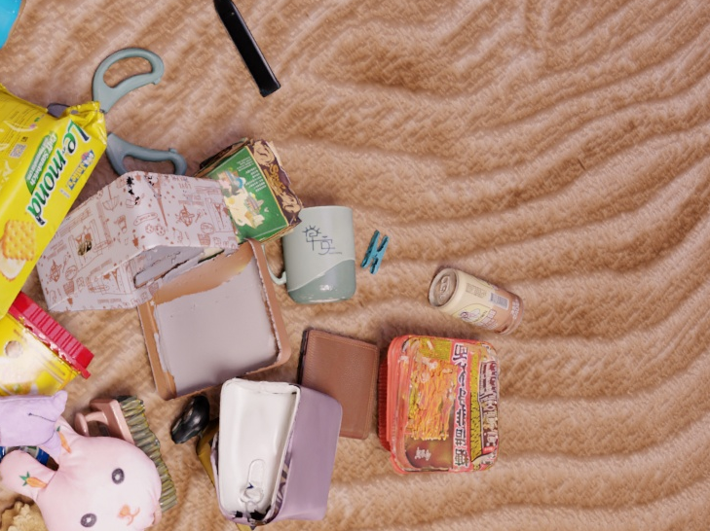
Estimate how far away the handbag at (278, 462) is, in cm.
94.5
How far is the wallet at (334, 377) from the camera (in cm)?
107.8
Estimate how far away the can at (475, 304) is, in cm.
116.2
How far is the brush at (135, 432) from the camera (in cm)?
94.1
